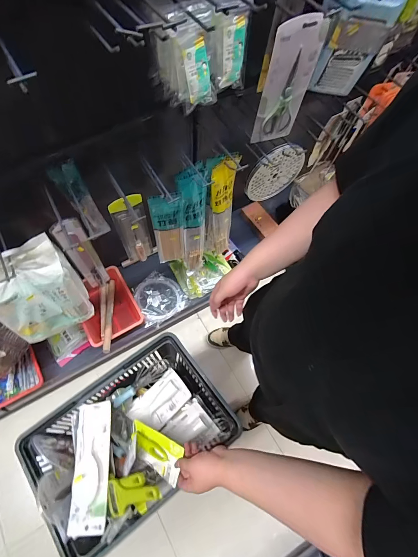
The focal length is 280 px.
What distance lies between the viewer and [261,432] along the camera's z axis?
1.310 m

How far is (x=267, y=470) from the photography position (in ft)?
1.438

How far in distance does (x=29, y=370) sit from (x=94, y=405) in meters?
0.726

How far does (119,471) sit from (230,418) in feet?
0.990

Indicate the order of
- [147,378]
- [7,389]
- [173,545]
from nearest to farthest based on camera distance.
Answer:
[147,378], [7,389], [173,545]

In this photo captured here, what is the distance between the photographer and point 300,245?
54.7cm

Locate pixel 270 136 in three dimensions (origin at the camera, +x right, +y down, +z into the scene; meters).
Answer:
(0.171, -0.406, 0.840)

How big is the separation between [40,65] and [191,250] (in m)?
0.692

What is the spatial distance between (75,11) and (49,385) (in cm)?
130.3

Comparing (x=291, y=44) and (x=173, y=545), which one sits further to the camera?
(x=173, y=545)

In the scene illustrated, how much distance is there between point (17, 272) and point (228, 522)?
161.8cm

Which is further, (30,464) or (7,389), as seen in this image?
(7,389)

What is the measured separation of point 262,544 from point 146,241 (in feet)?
5.089

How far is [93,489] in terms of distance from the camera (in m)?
0.590

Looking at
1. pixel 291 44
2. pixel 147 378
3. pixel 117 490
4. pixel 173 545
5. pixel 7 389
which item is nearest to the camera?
pixel 117 490

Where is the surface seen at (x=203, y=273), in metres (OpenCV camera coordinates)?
(-0.037, -0.020, 1.438)

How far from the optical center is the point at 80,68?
70.8 centimetres

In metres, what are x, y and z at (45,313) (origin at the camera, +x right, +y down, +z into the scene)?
(-0.502, 0.107, 0.803)

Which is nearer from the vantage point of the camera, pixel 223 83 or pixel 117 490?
pixel 117 490

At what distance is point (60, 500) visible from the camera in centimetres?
59.7

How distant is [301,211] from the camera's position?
54.2 centimetres

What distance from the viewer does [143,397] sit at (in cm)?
74.1

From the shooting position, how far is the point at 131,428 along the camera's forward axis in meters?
0.668
